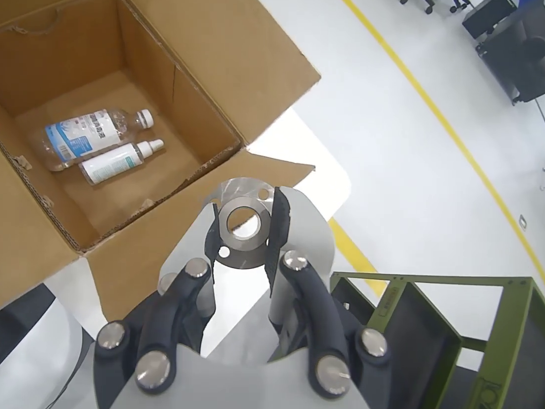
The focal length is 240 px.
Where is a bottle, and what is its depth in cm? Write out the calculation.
Location: (64, 144)
Edges: (85, 114), (101, 153)
Size in pixels = √((101 − 85)² + (153 − 114)²) = 42 px
Real size ≈ 6.2 cm
Distance from the camera = focal length × real size ÷ size in pixels = 240 × 6.2 ÷ 42 = 35.4 cm
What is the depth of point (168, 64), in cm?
34.5
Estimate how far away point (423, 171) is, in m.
1.58
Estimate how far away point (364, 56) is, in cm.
162.2
